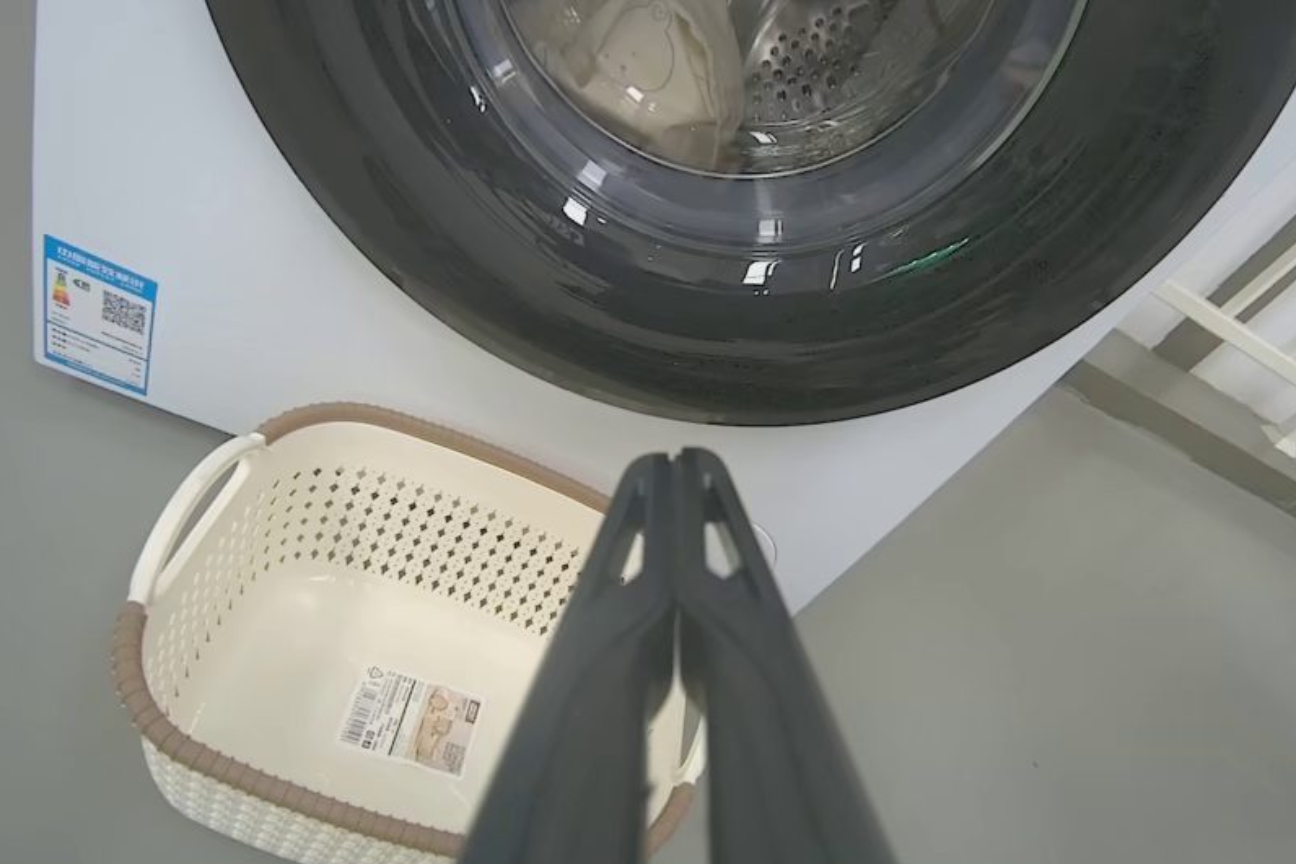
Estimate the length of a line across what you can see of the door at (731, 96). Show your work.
Actual size ≈ 44.4 cm
Edges: (248, 96), (1288, 96)
Apparent size = 1288 - 248 = 1040 px
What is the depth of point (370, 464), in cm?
47.5
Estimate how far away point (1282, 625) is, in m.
1.173
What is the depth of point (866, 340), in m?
0.408
